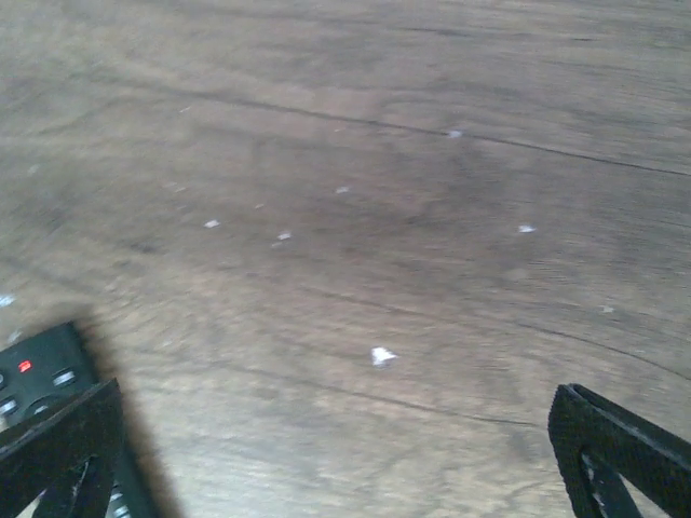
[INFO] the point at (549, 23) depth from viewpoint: 20 cm.
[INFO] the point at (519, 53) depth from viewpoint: 20 cm.
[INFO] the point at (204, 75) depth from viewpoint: 20 cm.
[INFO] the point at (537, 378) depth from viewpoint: 18 cm.
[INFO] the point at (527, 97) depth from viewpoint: 20 cm.
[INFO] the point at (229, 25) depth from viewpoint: 20 cm.
